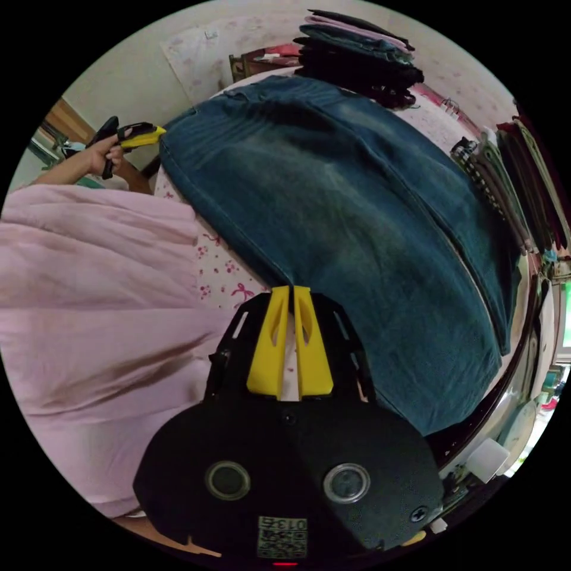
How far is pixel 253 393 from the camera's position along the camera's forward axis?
5.8 cm

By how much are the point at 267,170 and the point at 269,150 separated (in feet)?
0.145

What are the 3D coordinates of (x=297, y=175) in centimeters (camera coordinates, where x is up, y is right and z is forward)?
(13.7, 1.5, 17.3)

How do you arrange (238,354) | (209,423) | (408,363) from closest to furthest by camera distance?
(209,423), (238,354), (408,363)

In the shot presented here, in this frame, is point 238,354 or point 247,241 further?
point 247,241

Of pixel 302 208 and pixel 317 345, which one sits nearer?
pixel 317 345

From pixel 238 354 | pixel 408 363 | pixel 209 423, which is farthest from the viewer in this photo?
pixel 408 363

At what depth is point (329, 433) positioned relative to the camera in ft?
0.127

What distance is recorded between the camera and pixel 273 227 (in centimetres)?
17.0

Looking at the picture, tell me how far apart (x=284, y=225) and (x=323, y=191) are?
63 millimetres

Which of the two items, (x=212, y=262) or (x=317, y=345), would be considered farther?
(x=212, y=262)

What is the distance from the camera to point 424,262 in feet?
0.514

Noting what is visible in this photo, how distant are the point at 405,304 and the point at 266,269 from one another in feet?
0.520

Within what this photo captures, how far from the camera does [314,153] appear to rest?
181 millimetres

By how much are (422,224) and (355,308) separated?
15.6 cm

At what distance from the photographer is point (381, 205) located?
6.70 inches

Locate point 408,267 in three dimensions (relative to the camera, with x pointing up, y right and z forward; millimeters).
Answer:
(25, 141, 158)

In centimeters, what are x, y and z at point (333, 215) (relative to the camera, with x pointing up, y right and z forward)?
(8.2, 5.4, 16.8)

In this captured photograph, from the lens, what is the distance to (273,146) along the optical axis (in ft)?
0.599

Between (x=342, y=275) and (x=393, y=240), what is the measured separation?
3.06 inches

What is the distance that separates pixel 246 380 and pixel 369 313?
140 millimetres

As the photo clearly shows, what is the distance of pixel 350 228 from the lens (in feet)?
0.545

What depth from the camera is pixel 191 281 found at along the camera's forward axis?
0.548 ft
